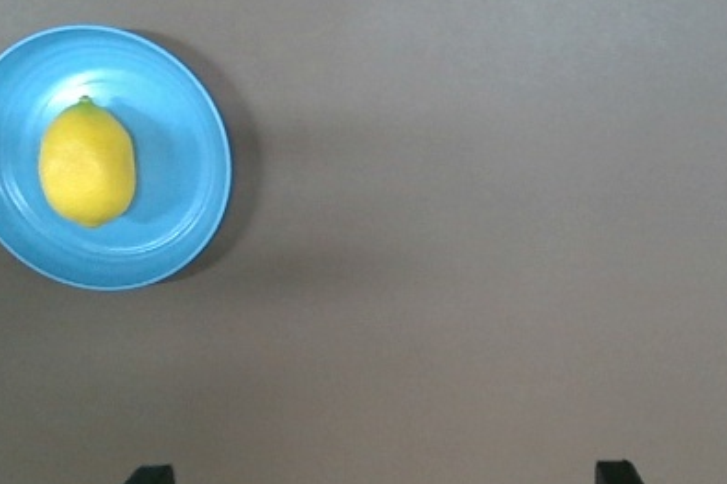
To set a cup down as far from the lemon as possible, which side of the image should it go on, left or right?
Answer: right
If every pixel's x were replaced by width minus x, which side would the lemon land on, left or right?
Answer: right
